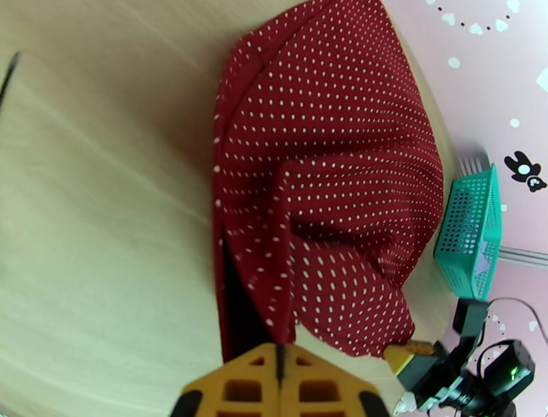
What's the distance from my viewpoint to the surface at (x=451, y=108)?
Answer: Estimated at 45.8 centimetres.
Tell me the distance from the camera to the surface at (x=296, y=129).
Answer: I'd say 24.1 centimetres.
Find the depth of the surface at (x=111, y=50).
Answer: It's 15.0 centimetres away.
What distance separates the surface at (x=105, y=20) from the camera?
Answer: I'd say 14.0 centimetres.
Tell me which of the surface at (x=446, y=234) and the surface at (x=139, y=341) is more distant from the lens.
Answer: Farther: the surface at (x=446, y=234)
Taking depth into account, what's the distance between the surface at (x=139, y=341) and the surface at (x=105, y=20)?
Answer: Close to 24.7 centimetres.
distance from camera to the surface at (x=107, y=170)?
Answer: Close to 16.6 centimetres.
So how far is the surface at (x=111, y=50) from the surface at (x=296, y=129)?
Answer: It comes to 16.8 centimetres.
